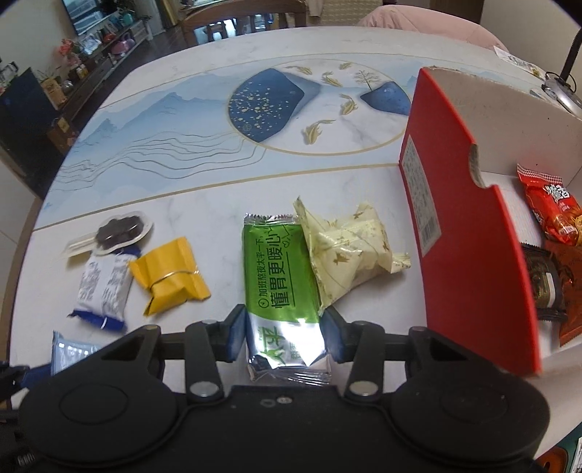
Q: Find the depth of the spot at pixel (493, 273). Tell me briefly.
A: The depth of the spot at pixel (493, 273) is 9.6cm.
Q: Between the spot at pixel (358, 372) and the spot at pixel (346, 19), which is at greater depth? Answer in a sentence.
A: Of the spot at pixel (358, 372) and the spot at pixel (346, 19), the camera is farther from the spot at pixel (346, 19).
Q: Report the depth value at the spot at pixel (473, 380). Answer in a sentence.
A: Looking through the camera, the spot at pixel (473, 380) is about 5.1cm away.
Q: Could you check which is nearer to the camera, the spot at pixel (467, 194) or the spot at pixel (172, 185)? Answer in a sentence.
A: Between the spot at pixel (467, 194) and the spot at pixel (172, 185), the one more in the foreground is the spot at pixel (467, 194).
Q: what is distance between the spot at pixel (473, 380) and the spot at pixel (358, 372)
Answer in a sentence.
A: A straight line from the spot at pixel (473, 380) to the spot at pixel (358, 372) would be 3.2cm long.
